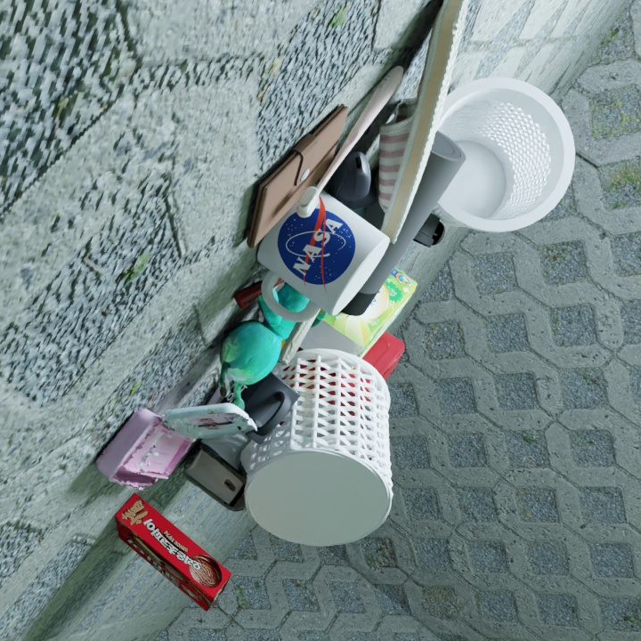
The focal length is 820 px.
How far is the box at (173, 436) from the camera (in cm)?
84.6
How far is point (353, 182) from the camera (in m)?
0.768
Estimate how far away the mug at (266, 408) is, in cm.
98.2
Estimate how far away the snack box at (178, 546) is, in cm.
103.2
